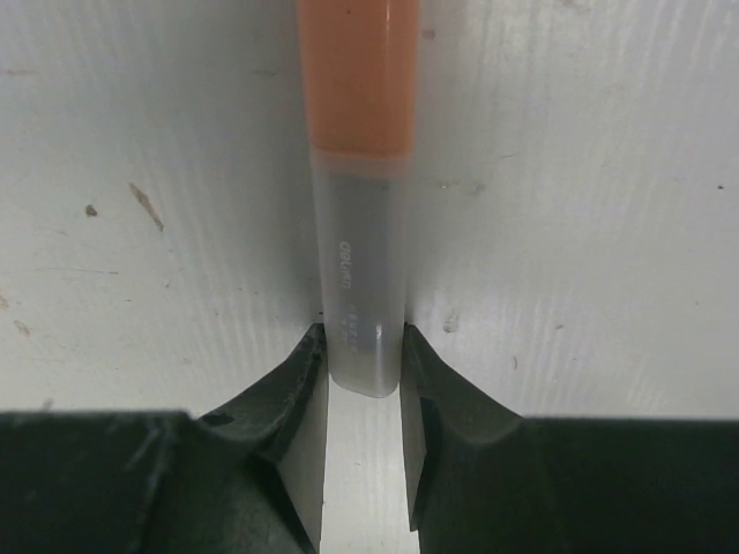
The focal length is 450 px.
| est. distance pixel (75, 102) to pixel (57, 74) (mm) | 6 |
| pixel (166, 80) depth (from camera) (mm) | 104 |
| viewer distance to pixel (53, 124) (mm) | 110 |
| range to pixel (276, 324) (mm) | 149 |
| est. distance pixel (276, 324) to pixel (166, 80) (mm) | 78 |
